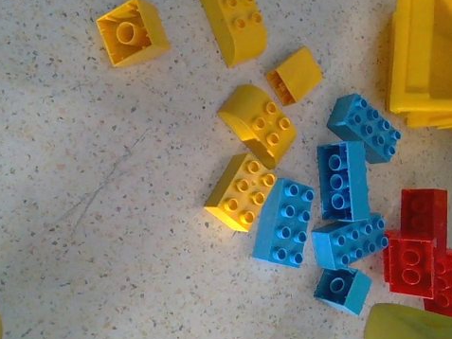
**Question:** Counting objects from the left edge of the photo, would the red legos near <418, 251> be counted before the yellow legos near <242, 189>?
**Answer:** no

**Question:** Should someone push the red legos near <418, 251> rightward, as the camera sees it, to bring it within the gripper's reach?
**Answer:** no

